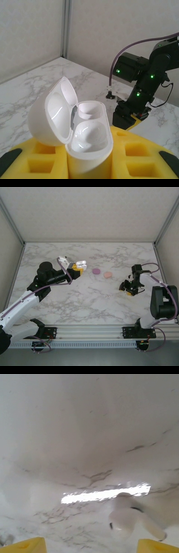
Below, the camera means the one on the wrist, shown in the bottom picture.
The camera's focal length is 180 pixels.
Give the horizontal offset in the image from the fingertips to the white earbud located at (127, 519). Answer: 2 centimeters right
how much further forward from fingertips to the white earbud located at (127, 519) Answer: 1 centimeter
